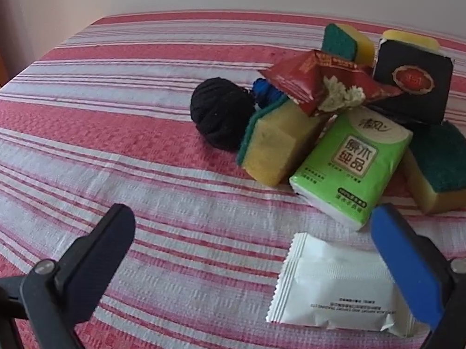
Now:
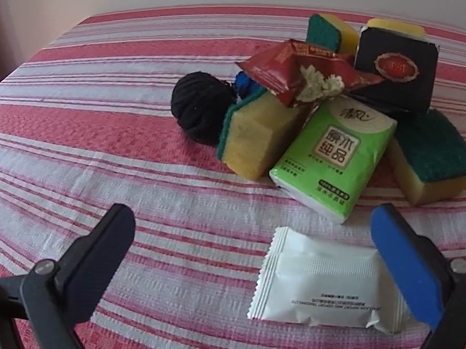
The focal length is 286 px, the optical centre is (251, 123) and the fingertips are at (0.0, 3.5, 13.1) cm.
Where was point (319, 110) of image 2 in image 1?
[338, 119]
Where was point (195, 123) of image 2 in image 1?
[215, 128]
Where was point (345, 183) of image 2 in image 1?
[363, 191]
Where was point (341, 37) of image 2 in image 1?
[357, 47]
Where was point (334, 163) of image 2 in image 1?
[352, 172]
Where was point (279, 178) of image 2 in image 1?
[299, 185]
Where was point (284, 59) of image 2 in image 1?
[308, 69]
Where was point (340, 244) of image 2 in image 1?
[357, 250]
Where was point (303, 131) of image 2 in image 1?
[322, 140]
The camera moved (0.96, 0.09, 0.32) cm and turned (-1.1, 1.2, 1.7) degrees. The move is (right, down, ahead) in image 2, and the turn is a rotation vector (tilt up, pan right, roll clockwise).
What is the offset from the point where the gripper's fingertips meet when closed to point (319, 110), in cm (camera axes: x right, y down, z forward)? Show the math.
In image 1: (338, 119)
Lens distortion: too large to triangulate
Depth by eye ≈ 17.3 cm
Right of the camera = (x - centre x) × depth / focal length = (319 - 251) × 17.3 / 286 = 4.1 cm
Down from the camera = (y - centre y) × depth / focal length = (110 - 123) × 17.3 / 286 = -0.8 cm
Offset = (right, down, depth) - fingertips = (4.1, -0.8, 17.3) - (0.0, 3.5, 13.1) = (4.1, -4.3, 4.2) cm
Between the fingers? no
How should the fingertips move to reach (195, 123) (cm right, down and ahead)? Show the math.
In image 1: (215, 128)
Lens distortion: too large to triangulate
Depth by eye ≈ 19.9 cm
Right of the camera = (x - centre x) × depth / focal length = (195 - 251) × 19.9 / 286 = -3.9 cm
Down from the camera = (y - centre y) × depth / focal length = (123 - 123) × 19.9 / 286 = 0.0 cm
Offset = (right, down, depth) - fingertips = (-3.9, 0.0, 19.9) - (0.0, 3.5, 13.1) = (-3.9, -3.5, 6.8) cm
Between the fingers? no
